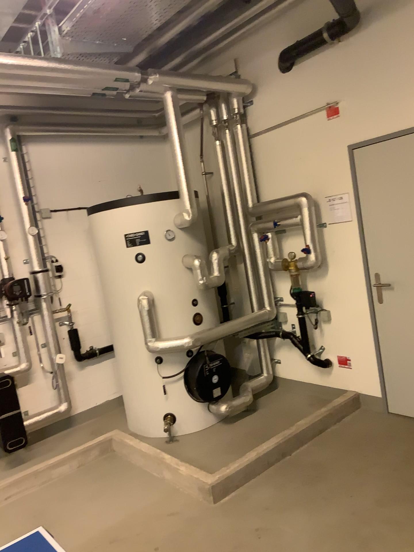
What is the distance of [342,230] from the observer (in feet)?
11.5

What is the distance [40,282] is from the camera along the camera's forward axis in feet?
13.4

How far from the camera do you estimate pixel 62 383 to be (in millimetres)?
4262

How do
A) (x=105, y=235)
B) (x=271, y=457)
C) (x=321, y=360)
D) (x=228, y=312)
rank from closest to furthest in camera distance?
(x=271, y=457) < (x=105, y=235) < (x=321, y=360) < (x=228, y=312)

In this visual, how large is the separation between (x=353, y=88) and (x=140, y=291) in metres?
2.16

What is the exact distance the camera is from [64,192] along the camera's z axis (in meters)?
4.36

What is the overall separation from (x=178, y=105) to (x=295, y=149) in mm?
1424

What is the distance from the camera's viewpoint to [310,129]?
357cm

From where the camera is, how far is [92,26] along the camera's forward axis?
2629 millimetres

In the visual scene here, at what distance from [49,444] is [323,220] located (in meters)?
2.88

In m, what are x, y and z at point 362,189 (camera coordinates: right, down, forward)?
(1.13, -0.58, 3.31)

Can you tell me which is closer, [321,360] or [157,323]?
[157,323]

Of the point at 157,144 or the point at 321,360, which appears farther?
the point at 157,144

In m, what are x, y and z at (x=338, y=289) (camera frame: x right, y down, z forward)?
(1.06, 0.15, 3.66)

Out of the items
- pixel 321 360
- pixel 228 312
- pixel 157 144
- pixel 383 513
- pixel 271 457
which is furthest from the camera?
pixel 157 144

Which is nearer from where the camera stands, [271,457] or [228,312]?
[271,457]

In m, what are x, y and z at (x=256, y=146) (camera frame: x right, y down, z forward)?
(0.44, -1.08, 4.03)

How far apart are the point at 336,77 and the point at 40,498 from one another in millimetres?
3567

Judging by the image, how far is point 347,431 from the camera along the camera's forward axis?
332 centimetres

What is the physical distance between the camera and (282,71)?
3529mm

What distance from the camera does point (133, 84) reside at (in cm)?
327

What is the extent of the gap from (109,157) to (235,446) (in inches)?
119

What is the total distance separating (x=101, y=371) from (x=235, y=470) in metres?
2.09
